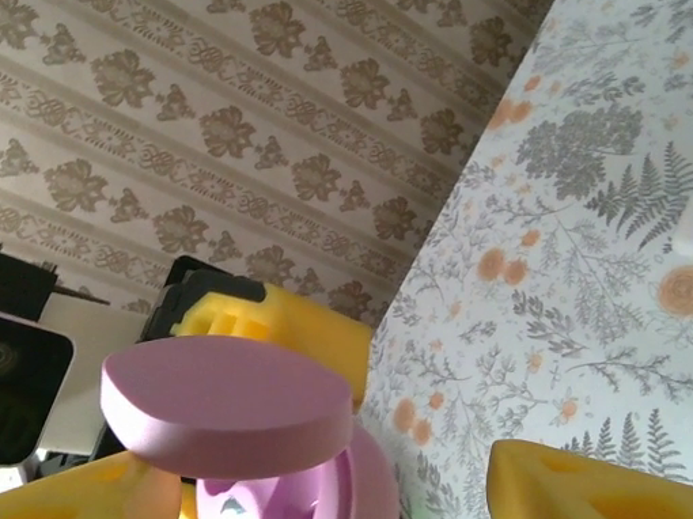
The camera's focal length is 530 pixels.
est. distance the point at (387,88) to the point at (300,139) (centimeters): 14.0
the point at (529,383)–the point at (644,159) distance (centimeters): 22.7
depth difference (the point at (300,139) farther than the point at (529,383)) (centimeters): 21.7
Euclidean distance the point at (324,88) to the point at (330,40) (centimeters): 6.1
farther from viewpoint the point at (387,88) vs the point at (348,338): point at (387,88)
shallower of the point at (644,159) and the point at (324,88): point at (644,159)
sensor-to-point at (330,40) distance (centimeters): 68.5
